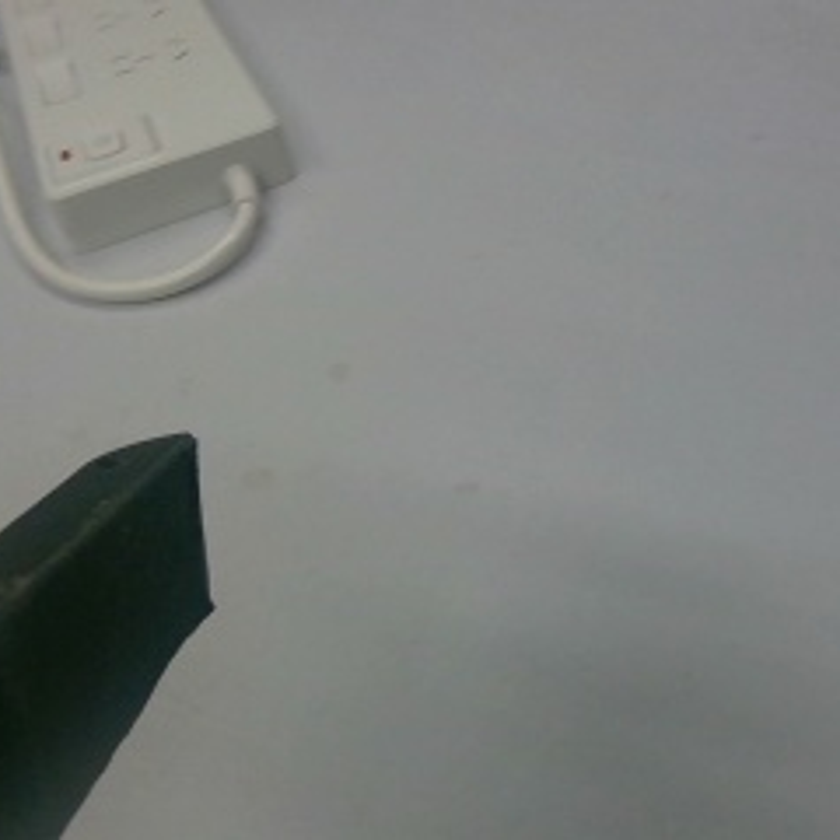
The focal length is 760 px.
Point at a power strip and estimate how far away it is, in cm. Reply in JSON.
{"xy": [148, 113], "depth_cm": 31.5}
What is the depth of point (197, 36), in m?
0.361
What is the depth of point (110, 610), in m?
0.074
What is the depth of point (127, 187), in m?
0.283
